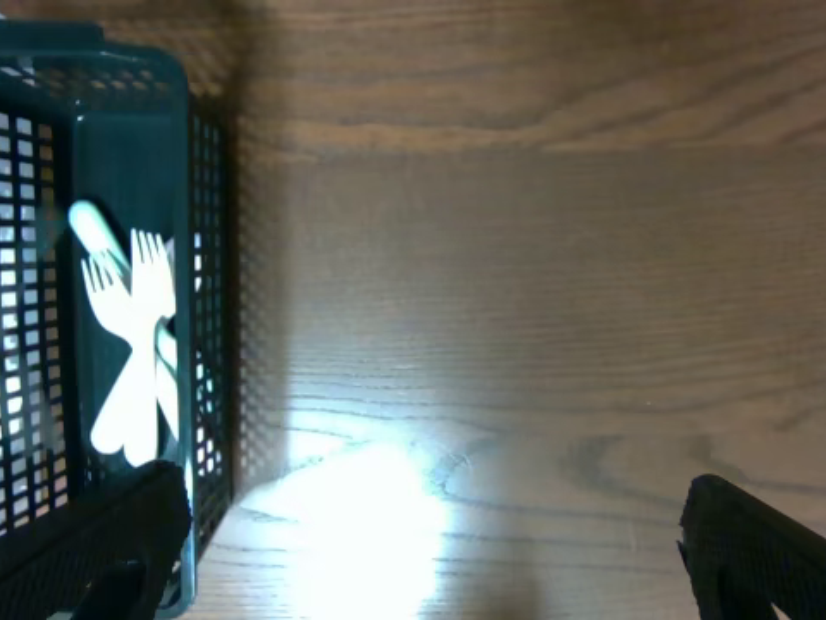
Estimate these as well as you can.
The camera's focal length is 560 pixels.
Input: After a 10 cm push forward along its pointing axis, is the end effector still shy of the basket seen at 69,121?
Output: yes
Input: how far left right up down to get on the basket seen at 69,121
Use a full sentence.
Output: The alignment correction needed for the basket seen at 69,121 in the gripper frame is 22.6 cm to the left and 3.4 cm up.
